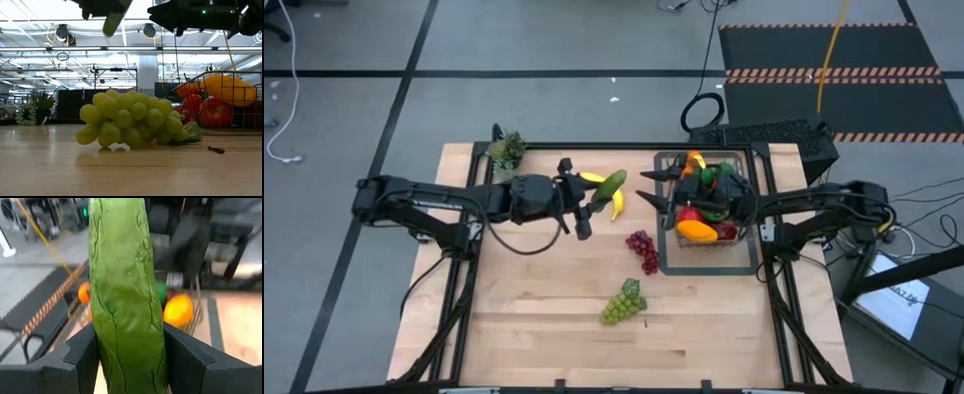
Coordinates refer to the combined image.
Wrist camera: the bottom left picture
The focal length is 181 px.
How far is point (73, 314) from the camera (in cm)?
58.9
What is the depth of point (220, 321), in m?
0.467
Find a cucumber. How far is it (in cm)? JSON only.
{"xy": [125, 293], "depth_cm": 7.8}
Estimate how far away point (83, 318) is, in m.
0.575
